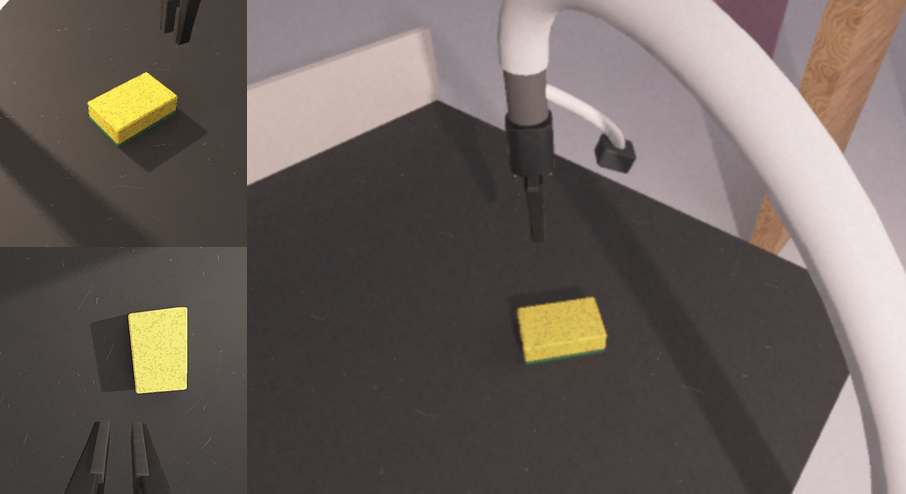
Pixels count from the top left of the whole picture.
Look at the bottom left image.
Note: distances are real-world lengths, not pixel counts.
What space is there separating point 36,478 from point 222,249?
19.52 inches

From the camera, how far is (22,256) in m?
0.22

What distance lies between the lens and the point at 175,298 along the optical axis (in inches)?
9.09

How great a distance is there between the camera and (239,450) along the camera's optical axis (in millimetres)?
313

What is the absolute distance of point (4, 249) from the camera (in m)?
0.22

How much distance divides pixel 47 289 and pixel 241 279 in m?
0.25

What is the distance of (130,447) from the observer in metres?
0.32

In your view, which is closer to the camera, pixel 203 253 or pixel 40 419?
pixel 203 253

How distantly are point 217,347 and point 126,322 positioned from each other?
135mm

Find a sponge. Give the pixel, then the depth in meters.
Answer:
[159, 349], 0.220 meters

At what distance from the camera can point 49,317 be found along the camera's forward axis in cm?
24.3

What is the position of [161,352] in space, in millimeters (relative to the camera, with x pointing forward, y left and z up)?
(221, -48, 22)

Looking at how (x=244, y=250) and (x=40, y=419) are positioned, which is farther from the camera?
(x=40, y=419)

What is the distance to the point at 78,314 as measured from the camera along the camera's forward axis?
0.790 feet

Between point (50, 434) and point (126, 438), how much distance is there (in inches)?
5.46

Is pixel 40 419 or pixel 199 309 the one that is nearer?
pixel 199 309

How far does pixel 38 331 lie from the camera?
25.0cm

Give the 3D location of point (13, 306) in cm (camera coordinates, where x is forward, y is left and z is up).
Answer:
(24.0, 15.4, 8.9)
